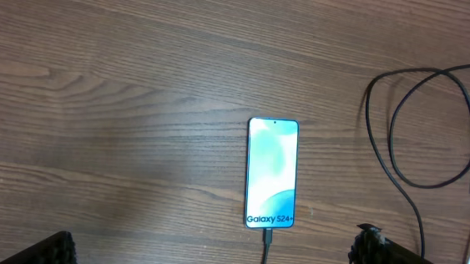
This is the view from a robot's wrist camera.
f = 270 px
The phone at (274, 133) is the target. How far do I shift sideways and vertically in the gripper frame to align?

0.096 m right, then 0.075 m down.

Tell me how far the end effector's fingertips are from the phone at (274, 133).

0.312 m.

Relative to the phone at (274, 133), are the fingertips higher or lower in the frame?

Lower.

